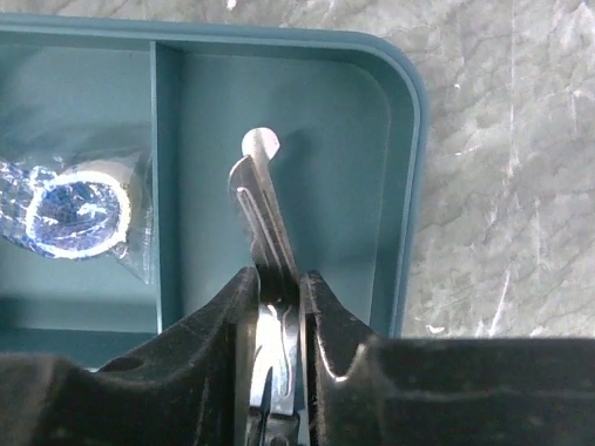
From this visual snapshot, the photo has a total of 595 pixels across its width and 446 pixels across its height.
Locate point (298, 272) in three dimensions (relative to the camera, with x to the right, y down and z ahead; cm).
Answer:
(0.0, 1.7, 15.4)

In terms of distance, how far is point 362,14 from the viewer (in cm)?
15.0

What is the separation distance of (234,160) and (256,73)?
0.098 ft

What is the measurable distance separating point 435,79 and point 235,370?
116 mm

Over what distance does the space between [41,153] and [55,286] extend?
4.9 centimetres

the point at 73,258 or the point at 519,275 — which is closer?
the point at 73,258

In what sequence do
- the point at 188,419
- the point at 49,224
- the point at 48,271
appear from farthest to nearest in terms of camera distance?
the point at 48,271
the point at 49,224
the point at 188,419

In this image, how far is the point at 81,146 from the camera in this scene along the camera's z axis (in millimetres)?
158

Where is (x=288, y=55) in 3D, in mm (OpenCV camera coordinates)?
(-3, -53, 147)

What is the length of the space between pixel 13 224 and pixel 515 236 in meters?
0.17

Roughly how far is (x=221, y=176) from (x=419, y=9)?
0.09 meters

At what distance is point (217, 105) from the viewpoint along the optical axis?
0.15 meters

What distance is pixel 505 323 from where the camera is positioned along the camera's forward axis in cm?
18.0

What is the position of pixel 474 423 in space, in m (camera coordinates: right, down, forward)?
(0.012, 0.013, 0.030)

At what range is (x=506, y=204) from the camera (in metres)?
0.17

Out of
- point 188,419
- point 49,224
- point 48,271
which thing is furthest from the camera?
point 48,271

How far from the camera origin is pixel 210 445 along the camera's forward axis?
70mm

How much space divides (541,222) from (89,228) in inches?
6.23

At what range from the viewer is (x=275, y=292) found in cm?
15.2

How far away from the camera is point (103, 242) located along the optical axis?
0.15 meters

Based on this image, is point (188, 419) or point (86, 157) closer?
point (188, 419)

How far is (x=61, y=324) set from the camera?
6.83 inches
